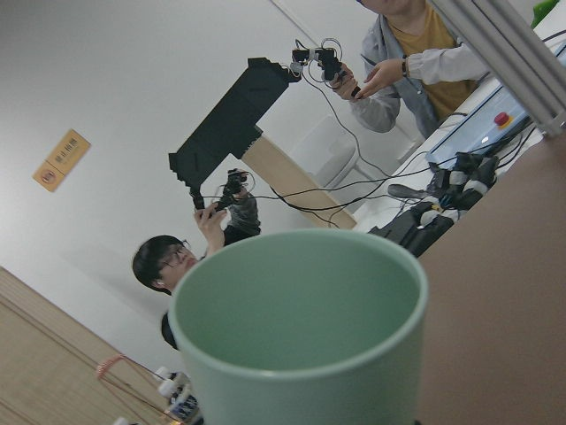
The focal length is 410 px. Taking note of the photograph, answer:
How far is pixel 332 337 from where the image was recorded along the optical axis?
16.5cm

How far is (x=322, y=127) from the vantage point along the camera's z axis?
2.328 meters

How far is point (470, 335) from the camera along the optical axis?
446mm

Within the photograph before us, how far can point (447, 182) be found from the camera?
862 millimetres

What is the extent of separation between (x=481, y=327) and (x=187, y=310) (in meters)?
0.399

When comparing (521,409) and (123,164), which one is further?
(123,164)

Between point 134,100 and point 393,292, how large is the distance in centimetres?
249.1

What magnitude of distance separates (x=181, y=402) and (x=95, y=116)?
6.691 feet

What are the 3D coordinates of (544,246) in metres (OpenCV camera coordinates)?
(0.287, 0.035, 0.449)

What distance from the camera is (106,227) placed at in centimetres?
250.6

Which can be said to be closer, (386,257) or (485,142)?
(386,257)

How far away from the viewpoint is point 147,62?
232.1cm

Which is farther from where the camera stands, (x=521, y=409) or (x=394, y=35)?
(x=394, y=35)

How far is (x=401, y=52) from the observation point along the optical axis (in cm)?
145.5

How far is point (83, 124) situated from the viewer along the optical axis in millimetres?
2380

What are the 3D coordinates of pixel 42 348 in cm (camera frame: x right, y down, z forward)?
(-105.5, 58.6, 178.9)

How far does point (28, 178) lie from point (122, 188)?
1.785ft

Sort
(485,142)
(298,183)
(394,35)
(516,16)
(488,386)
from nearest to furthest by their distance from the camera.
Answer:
(488,386)
(516,16)
(485,142)
(298,183)
(394,35)

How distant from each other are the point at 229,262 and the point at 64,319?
7.472 ft

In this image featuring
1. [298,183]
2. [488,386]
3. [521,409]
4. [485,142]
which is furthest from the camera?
[298,183]

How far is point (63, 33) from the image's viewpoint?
7.449ft

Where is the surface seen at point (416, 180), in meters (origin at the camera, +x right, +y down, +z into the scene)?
(0.347, -0.089, 1.071)

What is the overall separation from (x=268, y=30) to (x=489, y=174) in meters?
1.848
